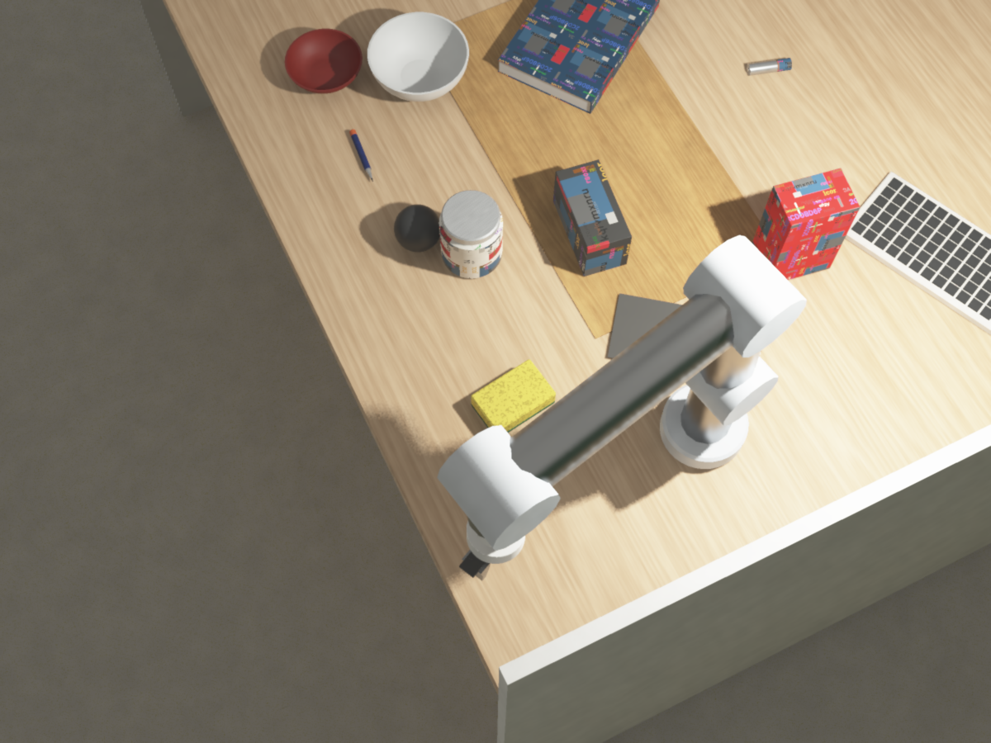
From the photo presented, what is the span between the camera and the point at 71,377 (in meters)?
2.580

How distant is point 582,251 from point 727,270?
19.07 inches

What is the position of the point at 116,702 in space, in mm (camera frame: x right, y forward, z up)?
(-683, 2319, -596)

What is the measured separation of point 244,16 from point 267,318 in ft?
2.583

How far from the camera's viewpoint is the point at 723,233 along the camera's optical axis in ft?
5.999

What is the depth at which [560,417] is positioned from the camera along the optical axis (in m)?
1.283

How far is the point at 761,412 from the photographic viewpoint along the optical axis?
5.638ft

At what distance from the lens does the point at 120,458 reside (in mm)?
2510

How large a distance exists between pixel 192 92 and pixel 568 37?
3.773ft

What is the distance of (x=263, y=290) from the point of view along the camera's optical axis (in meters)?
2.662

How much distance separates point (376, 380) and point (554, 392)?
243mm

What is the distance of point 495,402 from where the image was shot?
169.0 centimetres

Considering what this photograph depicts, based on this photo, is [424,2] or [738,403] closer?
[738,403]

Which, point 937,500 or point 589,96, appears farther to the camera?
point 589,96

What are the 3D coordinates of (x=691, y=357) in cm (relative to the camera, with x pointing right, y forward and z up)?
(19.7, 129.1, 1.4)

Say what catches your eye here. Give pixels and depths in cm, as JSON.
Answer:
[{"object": "box", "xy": [806, 223], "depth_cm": 165.0}, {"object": "sponge", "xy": [514, 397], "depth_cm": 169.3}]

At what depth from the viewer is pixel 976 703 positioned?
7.616 ft

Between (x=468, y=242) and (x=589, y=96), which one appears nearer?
(x=468, y=242)
